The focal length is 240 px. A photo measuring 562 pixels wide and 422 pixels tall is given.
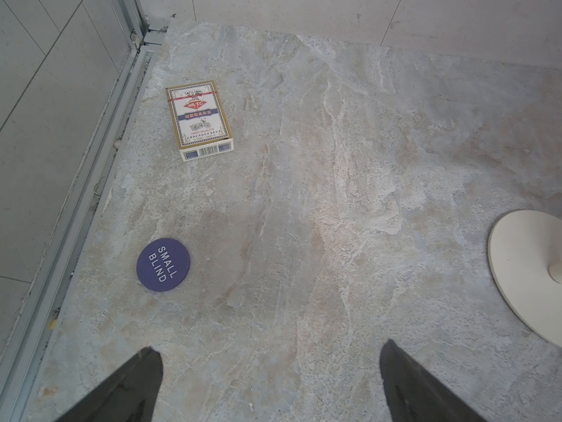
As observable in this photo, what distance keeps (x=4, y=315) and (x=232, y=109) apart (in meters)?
0.307

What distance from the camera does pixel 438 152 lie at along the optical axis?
0.308 m

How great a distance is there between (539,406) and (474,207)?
0.579ft

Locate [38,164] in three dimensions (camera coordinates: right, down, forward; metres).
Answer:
(-0.258, -0.047, 0.243)

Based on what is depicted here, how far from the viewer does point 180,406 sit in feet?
0.566

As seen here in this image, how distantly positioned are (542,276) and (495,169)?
124 millimetres

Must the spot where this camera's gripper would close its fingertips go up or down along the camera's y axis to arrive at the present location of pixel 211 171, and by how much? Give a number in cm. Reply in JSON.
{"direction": "up", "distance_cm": 9.5}

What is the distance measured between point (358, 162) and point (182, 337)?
0.251m

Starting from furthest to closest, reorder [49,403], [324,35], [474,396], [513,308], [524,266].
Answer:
1. [324,35]
2. [524,266]
3. [513,308]
4. [474,396]
5. [49,403]

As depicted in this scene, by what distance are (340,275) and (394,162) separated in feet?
0.499

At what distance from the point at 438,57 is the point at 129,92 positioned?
46.5 centimetres

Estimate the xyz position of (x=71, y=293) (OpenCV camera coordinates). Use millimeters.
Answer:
(-184, 68, 198)

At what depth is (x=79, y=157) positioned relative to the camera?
0.293 m

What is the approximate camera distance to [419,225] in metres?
0.262

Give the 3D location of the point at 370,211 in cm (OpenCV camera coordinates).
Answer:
(9.7, 0.1, 26.2)

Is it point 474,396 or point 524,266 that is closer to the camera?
point 474,396

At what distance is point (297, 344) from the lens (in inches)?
7.87

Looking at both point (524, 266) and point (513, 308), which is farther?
point (524, 266)

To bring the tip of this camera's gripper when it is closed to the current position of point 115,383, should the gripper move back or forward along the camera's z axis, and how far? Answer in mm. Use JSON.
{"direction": "back", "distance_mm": 25}

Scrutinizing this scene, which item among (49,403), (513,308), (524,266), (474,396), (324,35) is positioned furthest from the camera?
(324,35)

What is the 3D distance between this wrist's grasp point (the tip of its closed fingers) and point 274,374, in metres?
0.119

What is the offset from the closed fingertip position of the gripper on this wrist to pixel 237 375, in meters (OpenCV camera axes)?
(-0.032, 0.071, 0.092)

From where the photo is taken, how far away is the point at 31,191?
236 mm

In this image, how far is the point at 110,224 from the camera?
22.5 centimetres

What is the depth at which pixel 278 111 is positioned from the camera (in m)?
0.308

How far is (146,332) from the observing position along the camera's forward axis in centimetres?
19.0
